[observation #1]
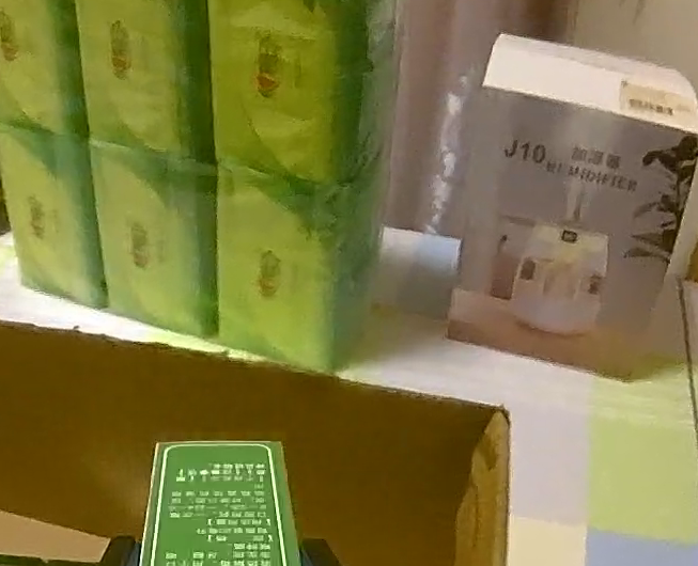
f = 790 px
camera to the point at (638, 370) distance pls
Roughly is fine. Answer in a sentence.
I'd estimate 0.53 m.

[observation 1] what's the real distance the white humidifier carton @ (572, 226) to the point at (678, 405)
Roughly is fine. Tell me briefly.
~0.14 m

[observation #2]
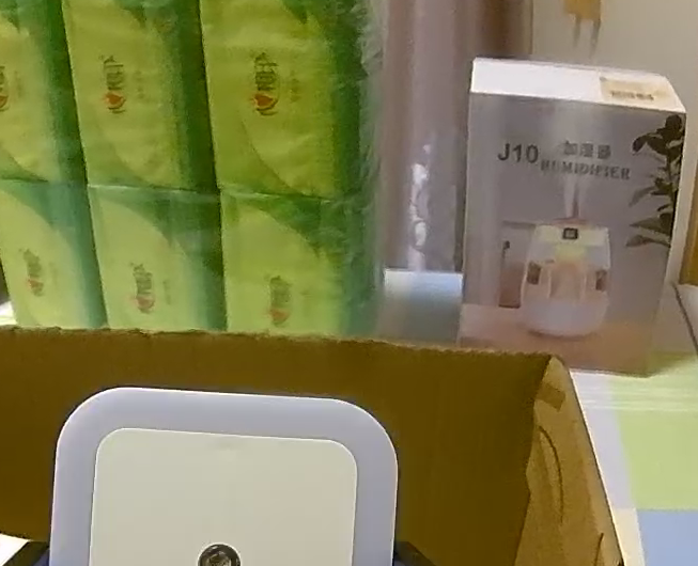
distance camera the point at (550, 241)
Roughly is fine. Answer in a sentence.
That's 0.48 m.

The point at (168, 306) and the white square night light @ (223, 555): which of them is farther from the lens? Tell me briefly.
The point at (168, 306), by depth.

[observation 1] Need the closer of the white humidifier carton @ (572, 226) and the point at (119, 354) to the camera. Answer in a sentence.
That would be the point at (119, 354).

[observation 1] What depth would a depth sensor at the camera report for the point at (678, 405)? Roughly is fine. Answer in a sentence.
The camera is 0.50 m from the point at (678, 405).

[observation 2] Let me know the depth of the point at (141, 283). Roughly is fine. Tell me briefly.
Depth: 0.48 m.

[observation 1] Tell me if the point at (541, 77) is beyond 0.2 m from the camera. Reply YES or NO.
YES

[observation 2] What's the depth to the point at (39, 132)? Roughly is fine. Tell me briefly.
Approximately 0.45 m.

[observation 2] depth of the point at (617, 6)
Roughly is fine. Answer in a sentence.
That's 0.80 m.

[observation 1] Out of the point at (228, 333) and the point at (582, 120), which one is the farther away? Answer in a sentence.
The point at (228, 333) sits farther back.

